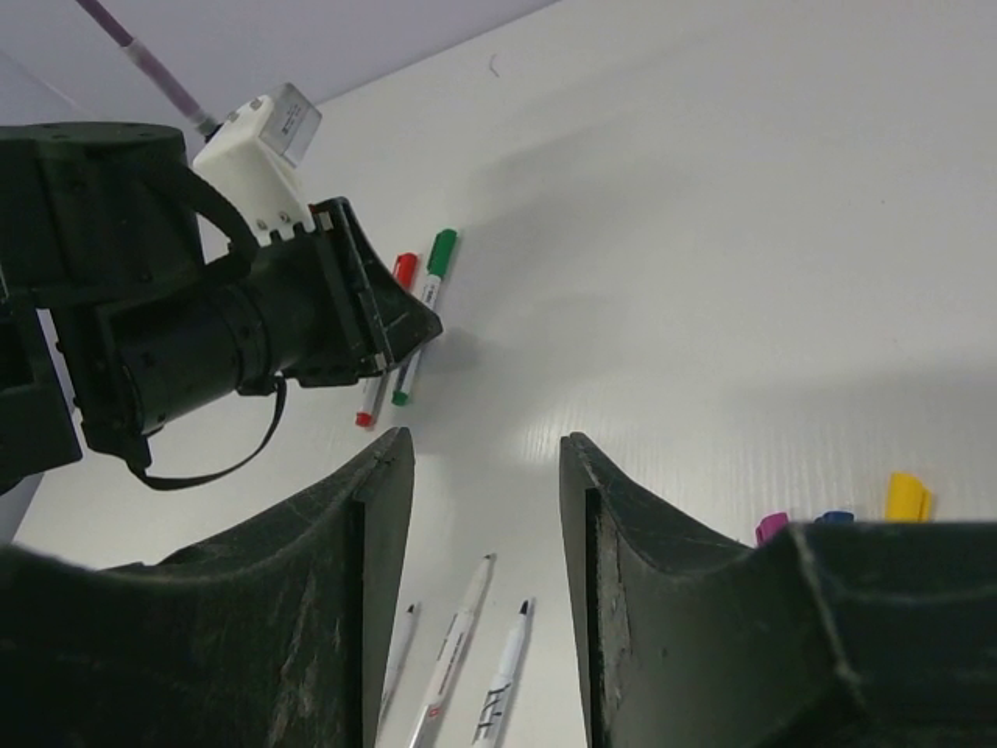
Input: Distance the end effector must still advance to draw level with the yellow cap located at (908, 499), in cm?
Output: 3.2 cm.
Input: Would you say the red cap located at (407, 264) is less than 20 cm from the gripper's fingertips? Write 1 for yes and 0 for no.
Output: 0
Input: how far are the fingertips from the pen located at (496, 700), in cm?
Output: I estimate 19.9 cm.
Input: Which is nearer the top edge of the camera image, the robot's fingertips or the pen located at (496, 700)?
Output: The robot's fingertips are nearer the top of the camera image than the pen located at (496, 700).
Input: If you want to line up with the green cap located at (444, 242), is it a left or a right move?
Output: That's left.
